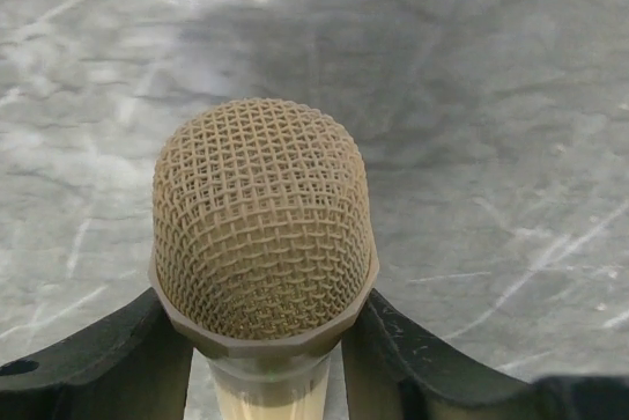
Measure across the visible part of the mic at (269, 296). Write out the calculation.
Actual size ≈ 4.7 cm
Edge pixels: (158, 296), (367, 296)
Size in the image = 367 - 158 = 209 px
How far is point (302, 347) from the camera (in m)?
0.105
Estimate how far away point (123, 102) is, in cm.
16.4
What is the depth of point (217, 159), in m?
0.100
